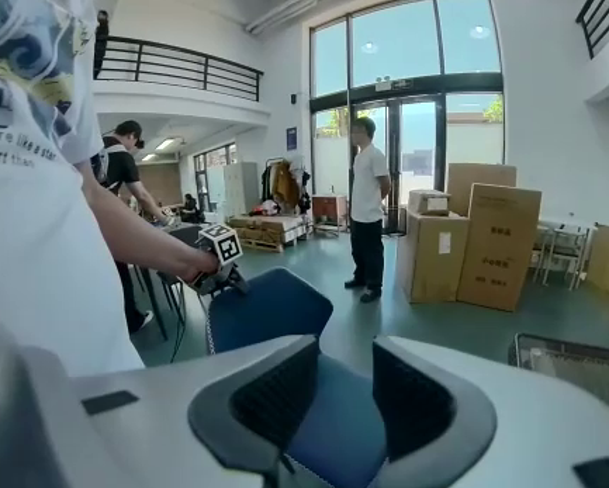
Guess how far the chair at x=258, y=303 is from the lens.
~0.660 meters
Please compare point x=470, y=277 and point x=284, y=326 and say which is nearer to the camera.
point x=284, y=326
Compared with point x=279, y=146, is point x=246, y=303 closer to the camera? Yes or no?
yes
